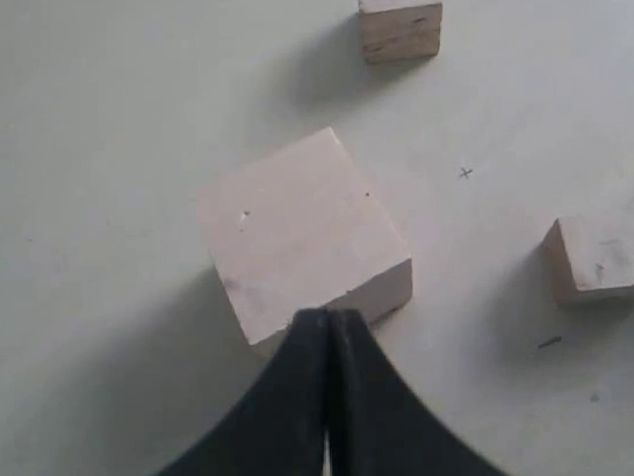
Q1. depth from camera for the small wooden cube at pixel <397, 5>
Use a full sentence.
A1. In this image, the depth of the small wooden cube at pixel <397, 5> is roughly 342mm.

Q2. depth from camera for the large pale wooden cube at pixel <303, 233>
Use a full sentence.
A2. In this image, the depth of the large pale wooden cube at pixel <303, 233> is roughly 262mm.

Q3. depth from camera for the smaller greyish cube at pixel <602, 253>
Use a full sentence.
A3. In this image, the depth of the smaller greyish cube at pixel <602, 253> is roughly 280mm.

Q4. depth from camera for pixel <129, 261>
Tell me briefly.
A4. In this image, the depth of pixel <129, 261> is roughly 361mm.

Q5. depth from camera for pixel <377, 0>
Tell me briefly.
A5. In this image, the depth of pixel <377, 0> is roughly 346mm.

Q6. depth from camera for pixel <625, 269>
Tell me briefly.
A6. In this image, the depth of pixel <625, 269> is roughly 276mm.

